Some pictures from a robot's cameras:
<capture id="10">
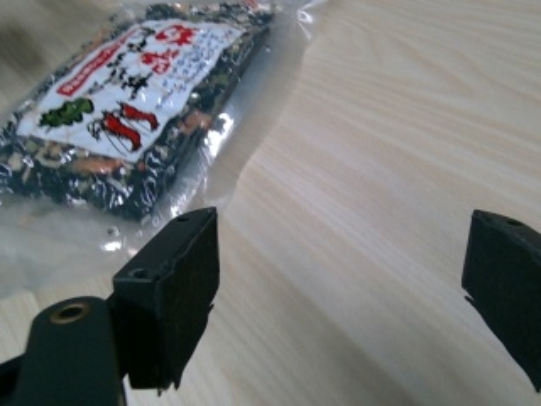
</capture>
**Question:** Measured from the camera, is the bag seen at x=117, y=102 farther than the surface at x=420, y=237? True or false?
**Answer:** True

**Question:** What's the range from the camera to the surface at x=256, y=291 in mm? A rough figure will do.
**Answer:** Approximately 145 millimetres.

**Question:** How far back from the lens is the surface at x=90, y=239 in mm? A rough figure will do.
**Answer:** Its depth is about 184 millimetres.

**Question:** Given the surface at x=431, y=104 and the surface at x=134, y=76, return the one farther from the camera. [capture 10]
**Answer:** I think the surface at x=134, y=76.

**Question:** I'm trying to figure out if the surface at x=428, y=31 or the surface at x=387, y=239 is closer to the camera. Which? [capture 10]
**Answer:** The surface at x=387, y=239 sits closer.

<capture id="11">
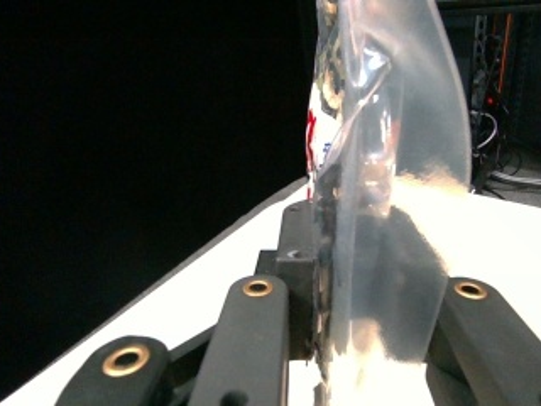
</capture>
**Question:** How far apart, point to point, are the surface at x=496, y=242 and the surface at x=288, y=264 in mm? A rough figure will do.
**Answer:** Around 282 millimetres.

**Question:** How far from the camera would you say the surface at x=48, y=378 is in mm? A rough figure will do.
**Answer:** 179 millimetres or so.

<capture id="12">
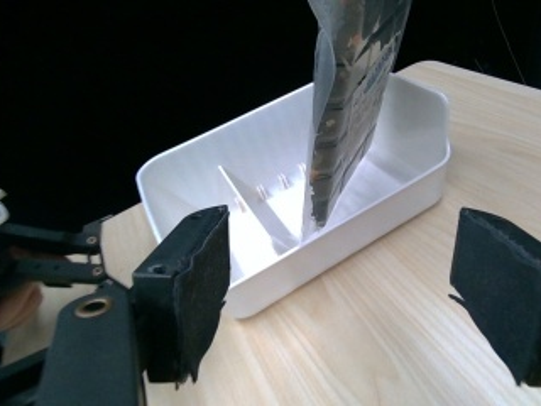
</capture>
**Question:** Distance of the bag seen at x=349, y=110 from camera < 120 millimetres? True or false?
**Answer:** False

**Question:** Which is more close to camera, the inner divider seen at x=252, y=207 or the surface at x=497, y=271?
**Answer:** Closer: the surface at x=497, y=271

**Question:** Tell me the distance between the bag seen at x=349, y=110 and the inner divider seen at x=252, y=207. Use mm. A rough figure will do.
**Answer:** About 150 millimetres.

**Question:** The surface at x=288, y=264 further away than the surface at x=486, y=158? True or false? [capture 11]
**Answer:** False

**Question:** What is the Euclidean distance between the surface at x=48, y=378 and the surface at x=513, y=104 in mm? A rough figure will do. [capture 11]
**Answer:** It's about 1755 millimetres.

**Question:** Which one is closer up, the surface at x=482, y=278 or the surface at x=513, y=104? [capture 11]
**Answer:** It's the surface at x=482, y=278.

